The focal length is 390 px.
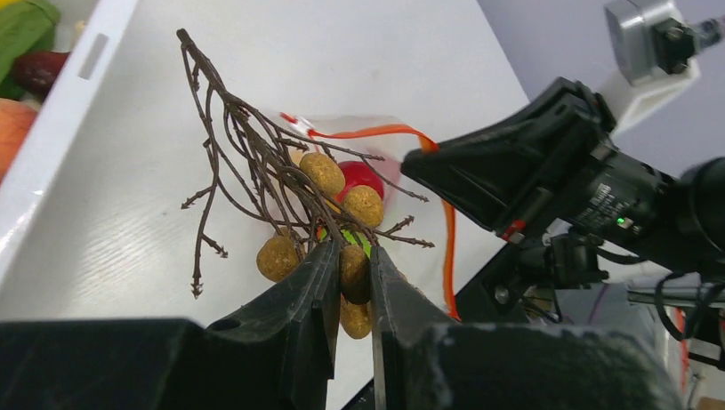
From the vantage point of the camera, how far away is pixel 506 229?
0.262m

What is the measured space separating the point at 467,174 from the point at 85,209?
35.9 cm

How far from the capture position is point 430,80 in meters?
0.647

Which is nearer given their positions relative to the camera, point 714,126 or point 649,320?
point 714,126

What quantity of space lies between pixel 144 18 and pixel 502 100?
0.594 meters

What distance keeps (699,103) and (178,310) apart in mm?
809

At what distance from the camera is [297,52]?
52.9cm

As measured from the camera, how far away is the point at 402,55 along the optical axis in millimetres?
625

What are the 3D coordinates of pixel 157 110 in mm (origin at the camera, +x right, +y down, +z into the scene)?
(-226, -103, 425)

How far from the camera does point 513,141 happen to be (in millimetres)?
240

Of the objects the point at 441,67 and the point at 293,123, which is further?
the point at 441,67

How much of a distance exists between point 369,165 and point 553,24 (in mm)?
485

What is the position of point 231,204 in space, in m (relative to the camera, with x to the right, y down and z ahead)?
(-0.150, -0.001, 0.444)

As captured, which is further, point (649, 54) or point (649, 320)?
point (649, 320)

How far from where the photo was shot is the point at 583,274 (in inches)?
21.04

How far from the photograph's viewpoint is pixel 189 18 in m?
0.463

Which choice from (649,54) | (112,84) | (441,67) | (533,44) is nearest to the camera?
(649,54)

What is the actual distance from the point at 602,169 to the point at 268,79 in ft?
1.341

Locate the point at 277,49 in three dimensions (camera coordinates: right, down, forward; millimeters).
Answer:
(-112, -207, 514)

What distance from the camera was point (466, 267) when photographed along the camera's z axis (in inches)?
23.91

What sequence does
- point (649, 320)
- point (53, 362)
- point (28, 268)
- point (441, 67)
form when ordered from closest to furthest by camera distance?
point (53, 362) < point (28, 268) < point (441, 67) < point (649, 320)

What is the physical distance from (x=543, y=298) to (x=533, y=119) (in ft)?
1.755

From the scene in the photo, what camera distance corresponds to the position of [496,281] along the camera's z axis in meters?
0.620
